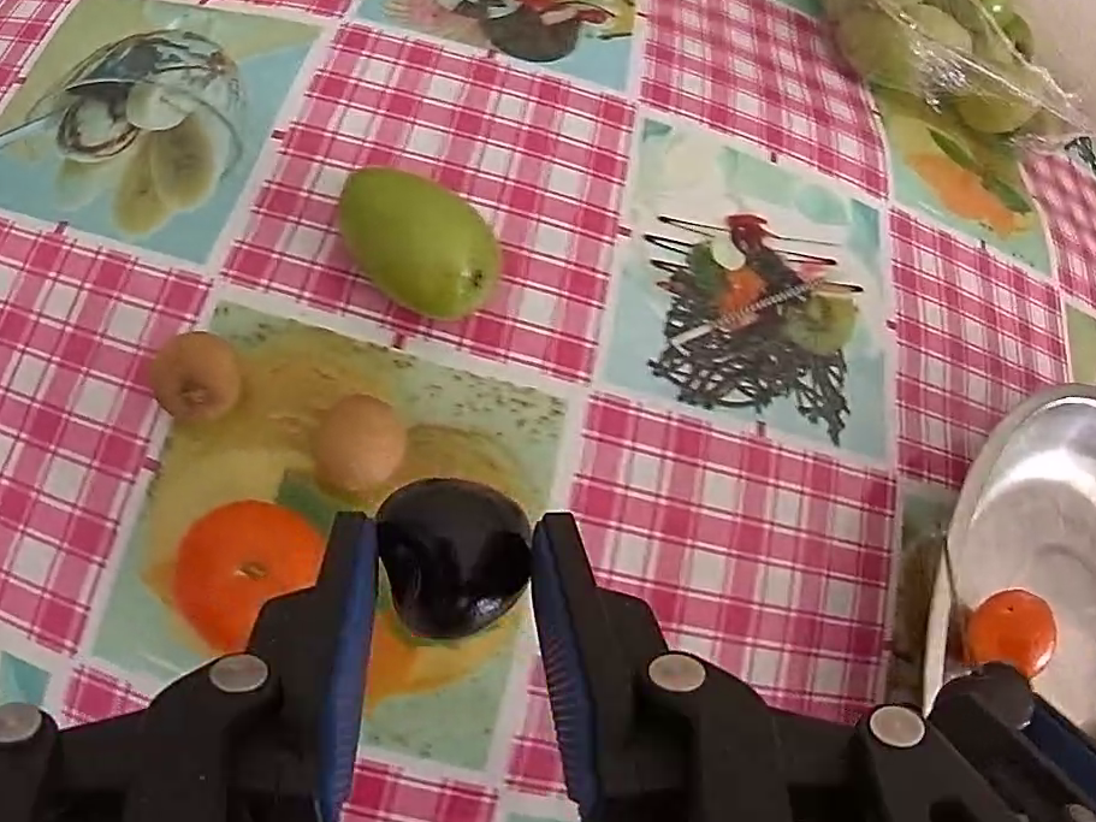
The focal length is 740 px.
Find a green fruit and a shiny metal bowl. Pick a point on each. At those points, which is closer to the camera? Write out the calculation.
Green fruit: at (426, 250), depth: about 20.8 cm
Shiny metal bowl: at (1074, 467), depth: about 23.8 cm
Depths: 20.8 < 23.8
Answer: green fruit
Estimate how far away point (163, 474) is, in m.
0.202
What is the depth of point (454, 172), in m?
0.259
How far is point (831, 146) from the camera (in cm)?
29.1
